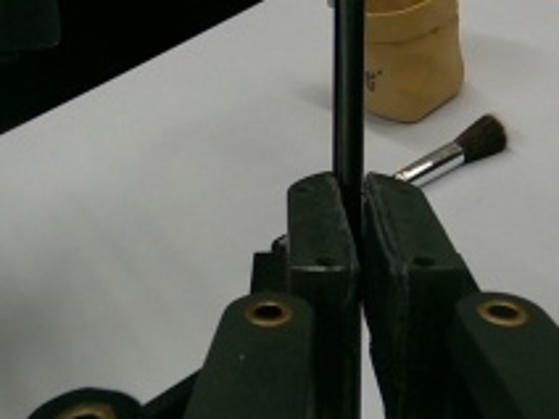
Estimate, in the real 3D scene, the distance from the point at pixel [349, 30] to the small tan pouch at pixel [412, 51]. 0.263 m.
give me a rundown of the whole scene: A dark two-jaw gripper holds a thin black rod upright over a pale surface. Behind it are a tan pouch-like container and a brush with dark bristles and a silver ferrule. The upper left corner is dark.
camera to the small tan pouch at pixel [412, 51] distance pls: 0.332 m.
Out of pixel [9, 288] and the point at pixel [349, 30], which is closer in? The point at pixel [349, 30].
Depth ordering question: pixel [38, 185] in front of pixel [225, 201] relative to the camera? No.
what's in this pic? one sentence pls A black gripper is holding a thin dark rod above a light surface, with a brush and a tan container lying beyond it.
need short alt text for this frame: Gripper holding a thin black rod
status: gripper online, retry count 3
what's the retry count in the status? The retry count is 3.
